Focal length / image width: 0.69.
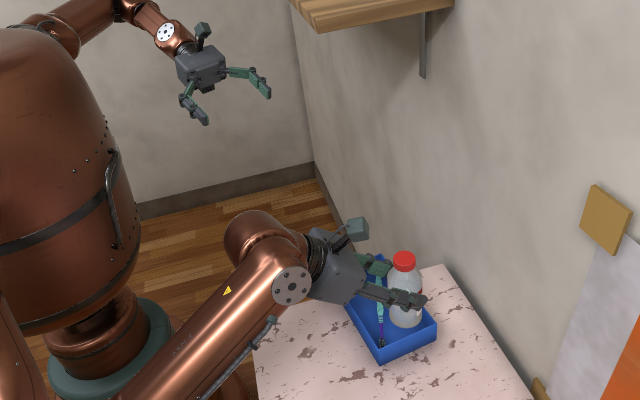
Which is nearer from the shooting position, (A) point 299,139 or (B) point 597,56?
(B) point 597,56

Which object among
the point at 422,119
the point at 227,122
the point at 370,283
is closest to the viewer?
the point at 370,283

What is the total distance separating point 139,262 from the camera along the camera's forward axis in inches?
87.24

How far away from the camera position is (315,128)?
2209 millimetres

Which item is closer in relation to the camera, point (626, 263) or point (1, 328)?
point (626, 263)

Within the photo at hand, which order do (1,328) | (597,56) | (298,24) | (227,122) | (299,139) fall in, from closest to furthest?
(597,56) < (1,328) < (298,24) < (227,122) < (299,139)

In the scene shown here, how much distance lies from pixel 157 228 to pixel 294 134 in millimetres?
904

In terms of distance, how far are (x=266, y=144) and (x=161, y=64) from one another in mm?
657

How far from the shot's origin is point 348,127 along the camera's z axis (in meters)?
1.478

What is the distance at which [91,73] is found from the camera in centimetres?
200.3

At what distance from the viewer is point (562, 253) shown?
0.525m

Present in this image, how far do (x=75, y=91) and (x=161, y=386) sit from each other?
20.46 inches

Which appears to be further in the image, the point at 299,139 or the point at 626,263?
the point at 299,139

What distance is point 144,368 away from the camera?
48.3 centimetres

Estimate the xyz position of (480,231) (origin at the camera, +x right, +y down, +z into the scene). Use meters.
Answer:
(0.260, 0.051, 0.720)

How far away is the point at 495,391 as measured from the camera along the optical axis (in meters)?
0.672

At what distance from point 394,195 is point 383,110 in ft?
0.734

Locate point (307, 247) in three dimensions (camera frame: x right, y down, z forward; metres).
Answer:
(-0.016, 0.060, 0.563)

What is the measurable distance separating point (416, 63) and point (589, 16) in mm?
416

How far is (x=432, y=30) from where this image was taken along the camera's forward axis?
2.332 ft

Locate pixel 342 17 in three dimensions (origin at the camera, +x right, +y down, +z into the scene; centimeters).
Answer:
(3.0, -24.4, 59.5)

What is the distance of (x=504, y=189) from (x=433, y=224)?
31.3 centimetres

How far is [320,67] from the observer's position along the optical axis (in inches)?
66.73
